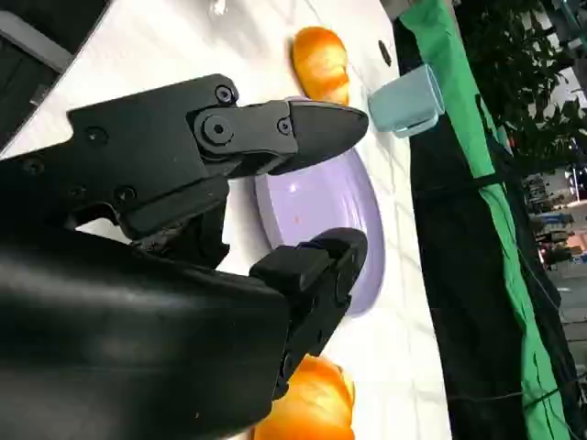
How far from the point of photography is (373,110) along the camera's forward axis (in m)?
0.517

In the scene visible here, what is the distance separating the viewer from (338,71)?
1.184ft

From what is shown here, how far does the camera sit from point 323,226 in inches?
12.46

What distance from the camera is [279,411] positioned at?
6.86 inches

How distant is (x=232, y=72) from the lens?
0.893ft
